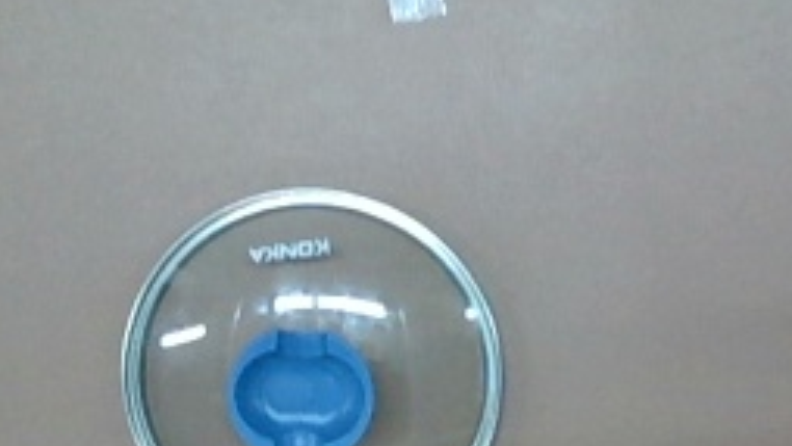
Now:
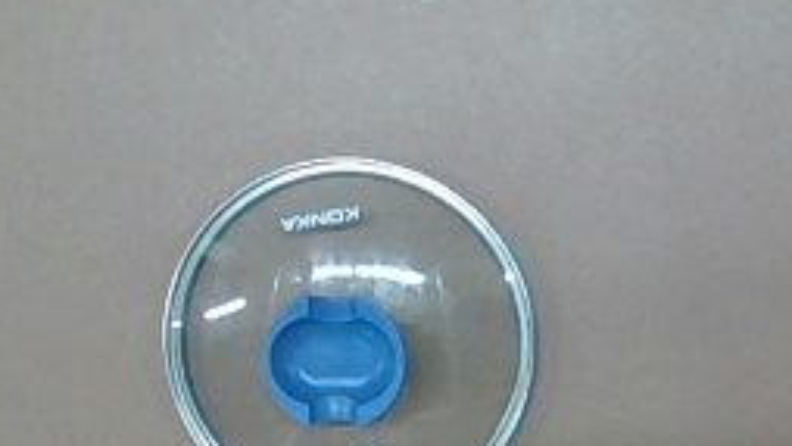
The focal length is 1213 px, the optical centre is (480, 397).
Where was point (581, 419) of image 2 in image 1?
out of view
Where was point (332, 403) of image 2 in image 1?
[297, 439]
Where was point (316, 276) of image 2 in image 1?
[281, 307]
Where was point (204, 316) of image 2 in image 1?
[162, 343]
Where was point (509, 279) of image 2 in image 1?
[478, 317]
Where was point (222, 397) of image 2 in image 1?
[180, 426]
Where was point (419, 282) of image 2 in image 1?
[386, 317]
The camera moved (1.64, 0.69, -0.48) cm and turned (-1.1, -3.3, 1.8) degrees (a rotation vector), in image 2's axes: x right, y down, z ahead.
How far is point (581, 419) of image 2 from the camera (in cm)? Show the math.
Same point in image 1: out of view, so can't triangulate
Depth by eye ≈ 56.4 cm
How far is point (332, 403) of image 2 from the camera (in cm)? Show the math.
Same point in image 1: (297, 439)
Lens distortion: small
With the camera's turn undone = (297, 439) rotated by (1.1, 3.3, -1.8) degrees = (369, 420)
Shift in x = 369 - 332 = 37 px
Pixels from centre = 369 - 480 = -111 px
Depth = (focal length · move right - pixels from centre · move ahead) / shift = (1213 · 1.64 - (-111) · (-0.48)) / 37 = (1989.32 - 53.28) / 37 = 1936.04 / 37 = 52.3 cm
